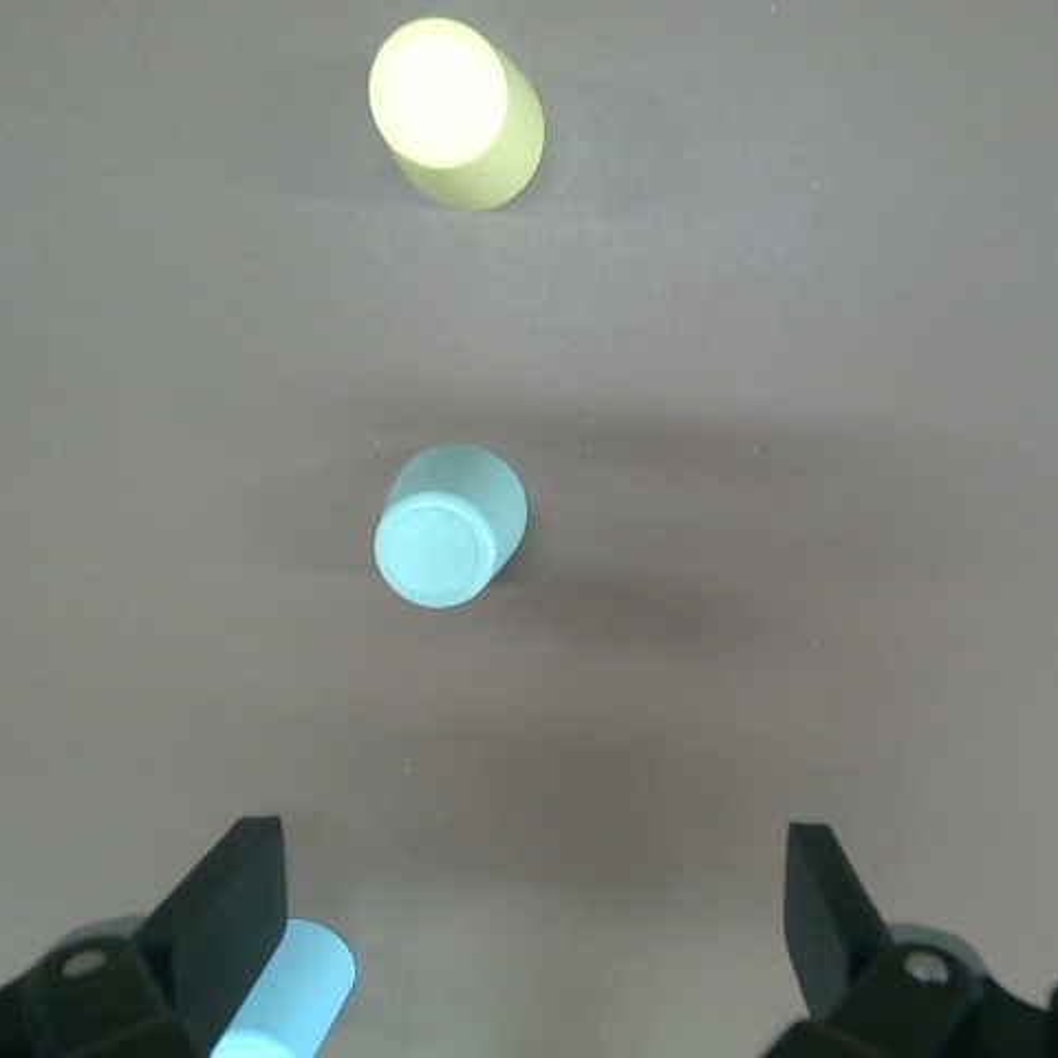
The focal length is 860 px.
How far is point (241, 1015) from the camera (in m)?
0.47
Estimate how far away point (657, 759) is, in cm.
51.6
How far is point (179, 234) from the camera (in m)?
0.44
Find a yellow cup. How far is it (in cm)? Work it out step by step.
Location: (455, 111)
Endpoints: (401, 167), (509, 59)
Apparent size = sqrt((509 - 401)^2 + (167 - 59)^2) = 153 px
Actual size ≈ 6.2 cm
Distance = focal length * actual size / apparent size = 860 * 6.2 / 153 = 34.8 cm
